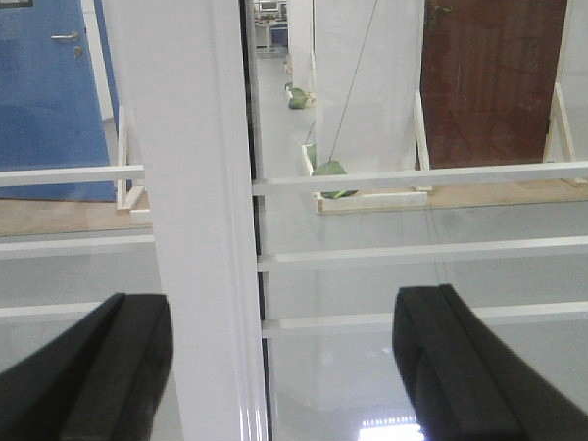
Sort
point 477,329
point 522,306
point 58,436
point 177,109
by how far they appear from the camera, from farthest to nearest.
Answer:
point 522,306, point 177,109, point 477,329, point 58,436

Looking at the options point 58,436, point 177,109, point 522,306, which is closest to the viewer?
point 58,436

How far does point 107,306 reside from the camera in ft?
0.35

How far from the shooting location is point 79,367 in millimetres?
87

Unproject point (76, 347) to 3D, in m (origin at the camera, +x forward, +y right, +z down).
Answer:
(0.090, -0.039, 0.023)

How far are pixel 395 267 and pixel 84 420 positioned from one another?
1.122 feet

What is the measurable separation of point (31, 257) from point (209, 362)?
0.594 ft

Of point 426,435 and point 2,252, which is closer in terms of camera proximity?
point 426,435

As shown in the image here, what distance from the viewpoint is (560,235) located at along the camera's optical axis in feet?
1.28

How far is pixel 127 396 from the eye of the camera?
3.27 inches

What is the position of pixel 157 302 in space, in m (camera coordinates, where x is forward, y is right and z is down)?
(0.107, -0.030, 0.018)

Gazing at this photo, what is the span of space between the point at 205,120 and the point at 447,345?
0.881 ft

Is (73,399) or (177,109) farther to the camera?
(177,109)

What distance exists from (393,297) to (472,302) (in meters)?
0.07

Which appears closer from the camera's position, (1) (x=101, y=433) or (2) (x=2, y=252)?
(1) (x=101, y=433)

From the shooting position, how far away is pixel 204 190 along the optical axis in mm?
348

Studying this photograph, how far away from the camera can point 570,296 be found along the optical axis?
0.42 m

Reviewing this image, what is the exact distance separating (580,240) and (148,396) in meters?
0.39

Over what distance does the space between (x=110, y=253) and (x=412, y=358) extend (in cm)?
38.0

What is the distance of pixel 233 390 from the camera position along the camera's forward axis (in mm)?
425

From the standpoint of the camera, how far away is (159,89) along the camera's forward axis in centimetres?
31.8

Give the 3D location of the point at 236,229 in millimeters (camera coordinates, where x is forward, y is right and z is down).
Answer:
(365, -43, 7)

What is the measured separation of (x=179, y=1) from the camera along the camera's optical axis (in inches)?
12.36
